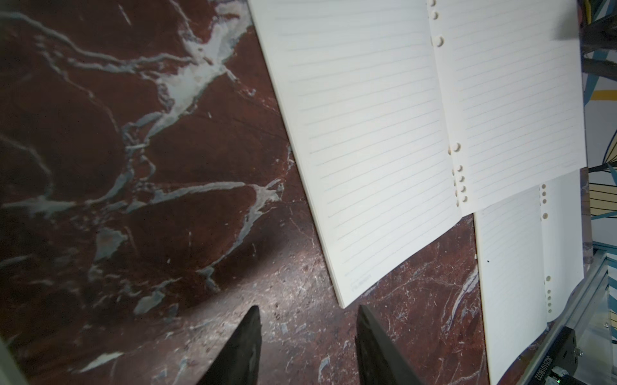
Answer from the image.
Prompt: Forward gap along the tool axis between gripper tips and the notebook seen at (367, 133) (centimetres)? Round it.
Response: 9

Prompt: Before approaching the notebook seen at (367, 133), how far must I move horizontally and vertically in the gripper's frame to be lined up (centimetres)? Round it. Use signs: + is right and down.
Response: 4, -5

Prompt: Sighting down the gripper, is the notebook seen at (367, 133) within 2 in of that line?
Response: No

